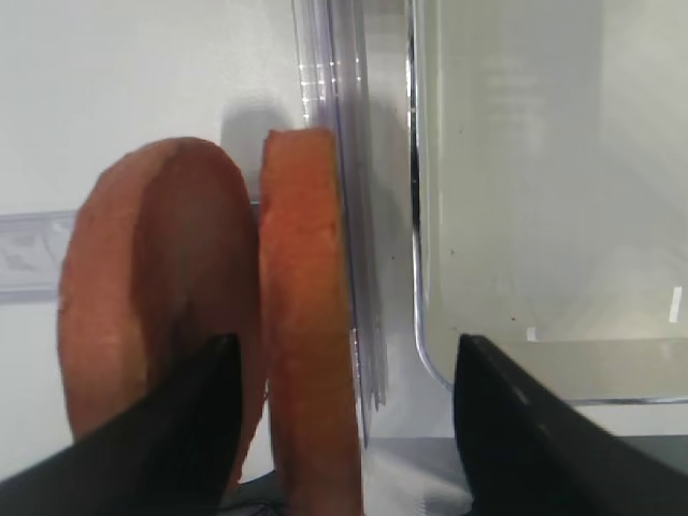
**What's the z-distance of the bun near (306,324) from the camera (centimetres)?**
roughly 9.4 centimetres

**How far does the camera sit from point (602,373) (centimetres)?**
roughly 18.7 centimetres

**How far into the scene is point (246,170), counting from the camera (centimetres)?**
roughly 18.4 centimetres

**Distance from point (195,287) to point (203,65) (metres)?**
roughly 0.085 metres

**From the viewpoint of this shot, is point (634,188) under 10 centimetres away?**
nope

